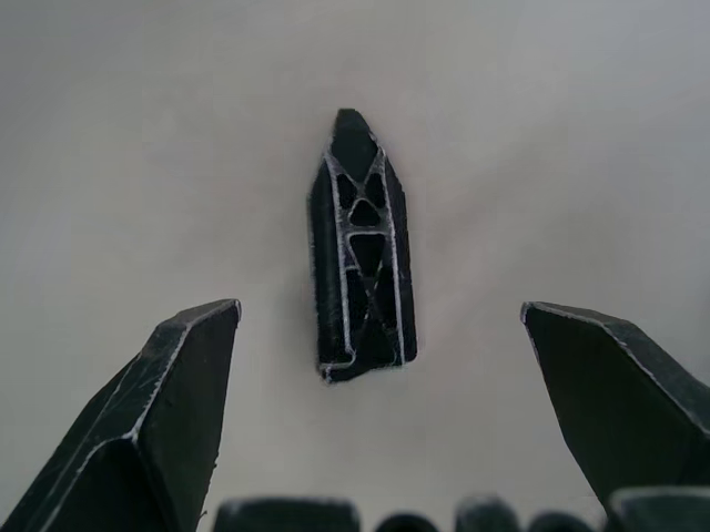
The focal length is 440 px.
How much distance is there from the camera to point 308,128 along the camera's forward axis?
12.8cm

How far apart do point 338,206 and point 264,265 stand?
0.028 m

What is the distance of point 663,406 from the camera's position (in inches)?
2.44

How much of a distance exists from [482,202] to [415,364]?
5.2cm

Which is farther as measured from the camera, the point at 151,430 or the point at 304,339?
the point at 304,339

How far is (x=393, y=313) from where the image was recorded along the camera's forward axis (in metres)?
0.118

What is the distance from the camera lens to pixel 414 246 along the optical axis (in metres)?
0.129

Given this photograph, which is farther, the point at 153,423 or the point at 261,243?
the point at 261,243

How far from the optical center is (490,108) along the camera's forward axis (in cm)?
13.1

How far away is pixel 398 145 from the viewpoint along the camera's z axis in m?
0.129

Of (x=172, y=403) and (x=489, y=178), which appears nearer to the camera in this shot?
(x=172, y=403)

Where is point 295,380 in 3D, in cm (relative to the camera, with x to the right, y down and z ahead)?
(-1.7, 3.2, 12.2)

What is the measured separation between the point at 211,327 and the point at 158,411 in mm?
24

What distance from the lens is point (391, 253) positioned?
0.118 meters

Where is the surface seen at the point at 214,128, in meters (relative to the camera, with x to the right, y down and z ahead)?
(-0.042, -0.041, 0.127)

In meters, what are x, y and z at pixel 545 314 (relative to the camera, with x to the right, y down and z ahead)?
(0.041, 0.010, 0.095)

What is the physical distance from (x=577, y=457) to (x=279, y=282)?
0.084 metres

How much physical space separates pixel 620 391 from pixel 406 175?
8.0cm

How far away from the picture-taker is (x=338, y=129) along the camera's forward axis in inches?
4.89

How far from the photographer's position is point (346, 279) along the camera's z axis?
0.381 ft
